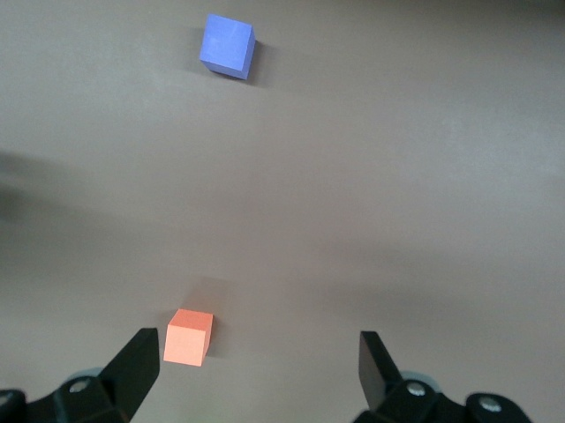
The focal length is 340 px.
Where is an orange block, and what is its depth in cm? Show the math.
Pixel: (188, 337)
Edges: (183, 363), (192, 310)
Apparent size = √((192 − 183)² + (363 − 310)²) = 54 px
Real size ≈ 8.3 cm
Depth = focal length × real size / apparent size = 340 × 8.3 / 54 = 52.3 cm
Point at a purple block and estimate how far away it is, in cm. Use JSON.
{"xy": [228, 46], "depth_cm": 45.4}
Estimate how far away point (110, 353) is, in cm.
60.2
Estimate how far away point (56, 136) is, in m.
0.53
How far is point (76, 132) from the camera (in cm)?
53.2
